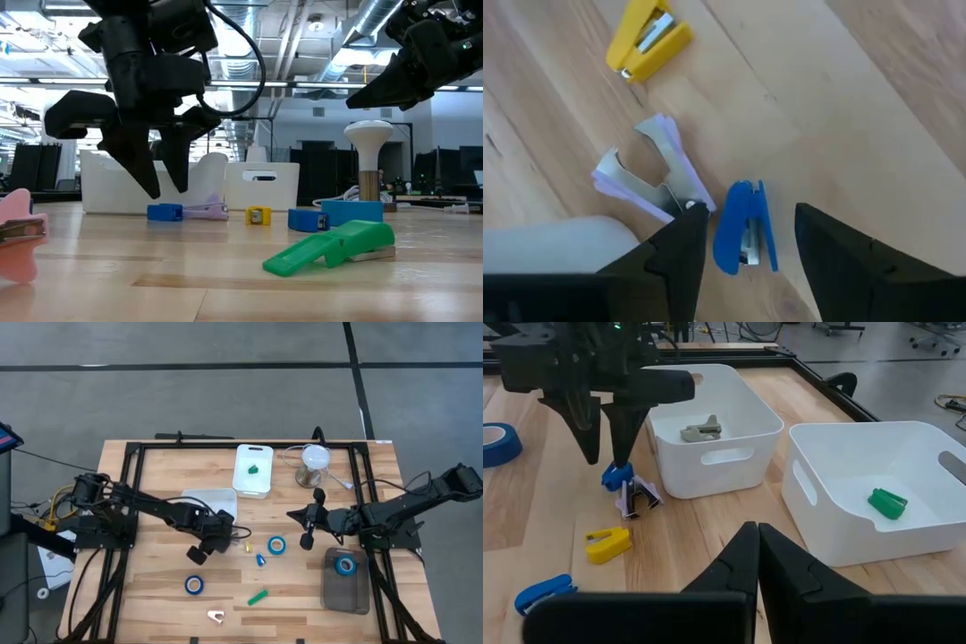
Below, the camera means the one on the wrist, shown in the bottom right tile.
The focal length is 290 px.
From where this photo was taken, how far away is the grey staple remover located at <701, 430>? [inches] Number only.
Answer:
15.8
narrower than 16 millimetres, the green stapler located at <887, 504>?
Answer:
no
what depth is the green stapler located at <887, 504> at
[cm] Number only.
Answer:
33.3
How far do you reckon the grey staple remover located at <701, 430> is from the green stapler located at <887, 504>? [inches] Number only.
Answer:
9.8
